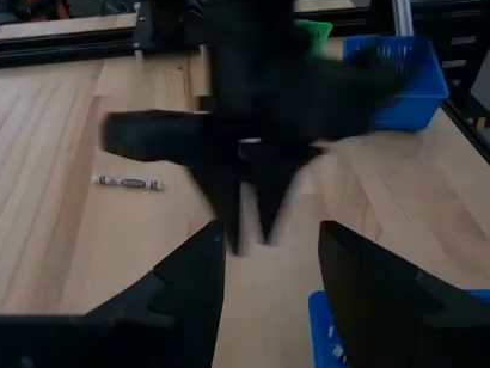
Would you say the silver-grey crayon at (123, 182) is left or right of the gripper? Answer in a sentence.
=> To line up with the silver-grey crayon at (123, 182), the gripper must shift left.
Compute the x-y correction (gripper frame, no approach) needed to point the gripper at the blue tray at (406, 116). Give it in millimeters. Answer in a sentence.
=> In the tool frame, pointing the fingers straight at the blue tray at (406, 116) calls for a shift of 181 mm right and 37 mm down.
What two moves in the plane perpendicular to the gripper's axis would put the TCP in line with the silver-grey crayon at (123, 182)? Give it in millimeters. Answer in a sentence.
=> The sideways and vertical offset from the gripper's axis to the silver-grey crayon at (123, 182) is 144 mm left and 100 mm down.
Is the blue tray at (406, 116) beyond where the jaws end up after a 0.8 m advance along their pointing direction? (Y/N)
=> N
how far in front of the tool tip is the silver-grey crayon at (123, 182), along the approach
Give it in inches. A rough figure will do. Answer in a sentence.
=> Projected onto the approach axis, the distance from the fingertips to the silver-grey crayon at (123, 182) comes to 12 in.
